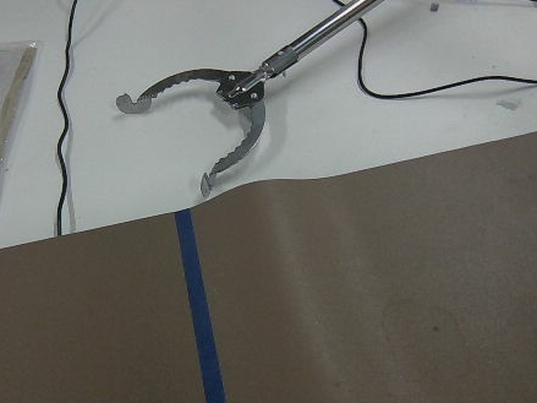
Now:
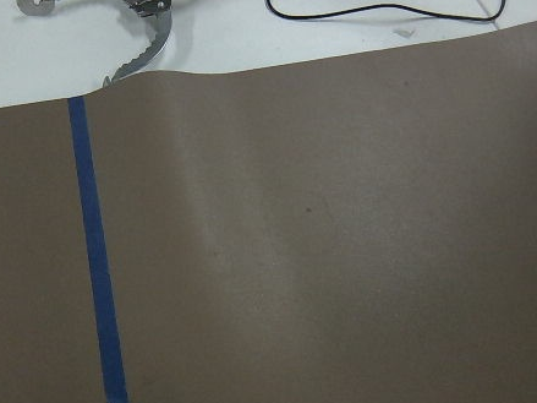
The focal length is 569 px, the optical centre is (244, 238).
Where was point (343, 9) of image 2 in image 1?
[440, 84]
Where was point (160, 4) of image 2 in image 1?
[253, 95]
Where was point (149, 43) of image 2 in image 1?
[244, 135]
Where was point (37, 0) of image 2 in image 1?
[134, 99]
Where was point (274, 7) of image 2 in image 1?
[367, 87]
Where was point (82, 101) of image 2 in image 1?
[189, 215]
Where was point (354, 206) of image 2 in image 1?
[486, 323]
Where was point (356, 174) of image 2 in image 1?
[485, 285]
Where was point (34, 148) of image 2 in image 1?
[145, 268]
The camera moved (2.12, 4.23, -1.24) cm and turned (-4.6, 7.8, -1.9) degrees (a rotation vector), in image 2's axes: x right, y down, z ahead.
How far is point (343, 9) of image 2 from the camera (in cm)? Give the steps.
In image 1: (440, 84)
Lens distortion: small
Without the rotation = (440, 84) rotated by (4.6, -7.8, 1.9) degrees = (366, 46)
Disparity in y = 46 - 9 = 37 px
Pixels from centre = 46 - 238 = -192 px
Depth = (focal length * move down - pixels from centre * move ahead) / disparity = (569 * 4.23 - (-192) * (-1.24)) / 37 = (2406.87 - 238.08) / 37 = 2168.79 / 37 = 58.6 cm
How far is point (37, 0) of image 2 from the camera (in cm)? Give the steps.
In image 1: (134, 99)
Lens distortion: small
Without the rotation = (134, 99) rotated by (4.6, -7.8, 1.9) degrees = (53, 38)
Disparity in y = 38 - 0 = 38 px
Pixels from centre = 38 - 238 = -200 px
Depth = (focal length * move down - pixels from centre * move ahead) / disparity = (569 * 4.23 - (-200) * (-1.24)) / 38 = (2406.87 - 248) / 38 = 2158.87 / 38 = 56.8 cm
